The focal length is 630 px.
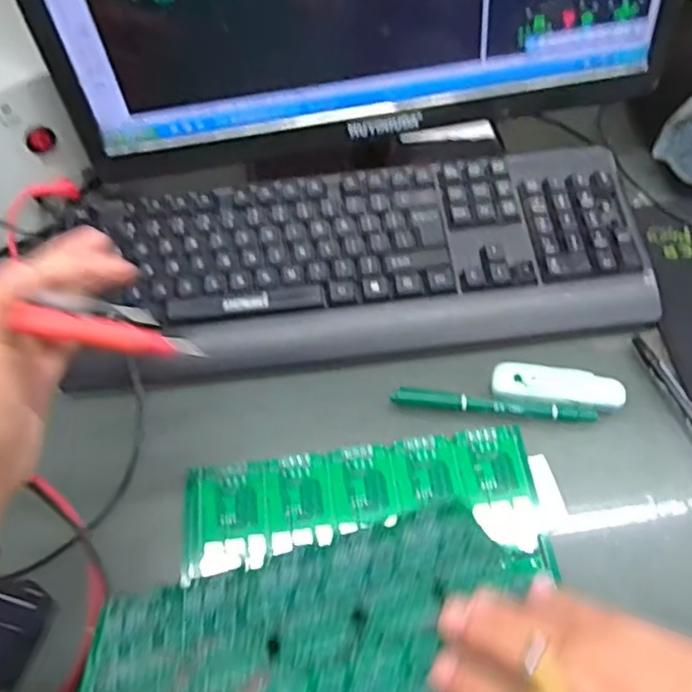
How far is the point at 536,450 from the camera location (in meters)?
0.406

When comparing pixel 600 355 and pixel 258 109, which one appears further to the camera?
pixel 258 109

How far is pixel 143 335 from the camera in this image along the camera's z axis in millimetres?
341

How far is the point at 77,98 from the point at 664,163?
18.23 inches

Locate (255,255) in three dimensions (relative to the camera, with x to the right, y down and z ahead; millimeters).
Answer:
(-66, -63, 487)

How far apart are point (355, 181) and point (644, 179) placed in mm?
252

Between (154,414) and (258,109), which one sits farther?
(258,109)

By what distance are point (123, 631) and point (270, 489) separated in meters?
0.123

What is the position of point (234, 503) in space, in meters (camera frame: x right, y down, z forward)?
(-0.071, 0.103, 0.397)

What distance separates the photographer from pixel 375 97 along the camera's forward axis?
49.5cm

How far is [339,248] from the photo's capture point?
48.4 centimetres

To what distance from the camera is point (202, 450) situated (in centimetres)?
43.3

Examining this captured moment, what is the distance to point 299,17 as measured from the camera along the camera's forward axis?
802 mm

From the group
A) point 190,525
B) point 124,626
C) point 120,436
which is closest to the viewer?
point 124,626

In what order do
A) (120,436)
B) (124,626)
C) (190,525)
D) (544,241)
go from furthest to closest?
(544,241) > (120,436) > (190,525) > (124,626)

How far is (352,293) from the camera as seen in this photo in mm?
465

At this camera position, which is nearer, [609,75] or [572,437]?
[572,437]

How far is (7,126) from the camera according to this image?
1.647 feet

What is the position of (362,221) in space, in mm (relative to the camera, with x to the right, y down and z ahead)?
(14, -91, 496)

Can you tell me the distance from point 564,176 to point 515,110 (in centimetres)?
6.4

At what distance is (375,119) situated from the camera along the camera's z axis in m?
0.502

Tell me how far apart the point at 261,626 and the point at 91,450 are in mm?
189

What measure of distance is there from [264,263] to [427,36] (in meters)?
0.537
